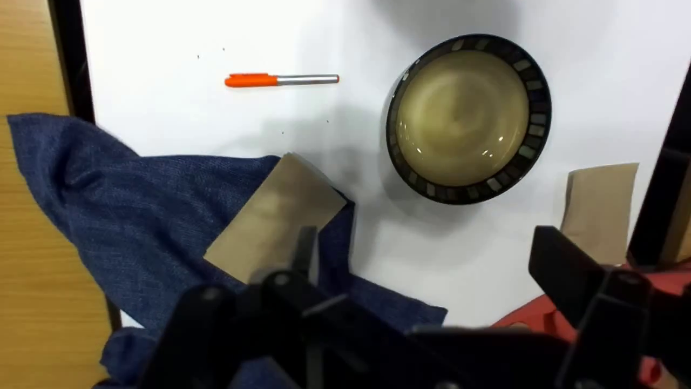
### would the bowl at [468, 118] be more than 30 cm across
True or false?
False.

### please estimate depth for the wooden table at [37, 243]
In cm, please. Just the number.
52.8

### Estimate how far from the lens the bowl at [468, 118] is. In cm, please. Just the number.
51.3

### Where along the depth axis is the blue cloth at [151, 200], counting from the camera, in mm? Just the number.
506

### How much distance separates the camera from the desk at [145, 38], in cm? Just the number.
46.2

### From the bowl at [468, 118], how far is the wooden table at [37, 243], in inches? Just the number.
23.4

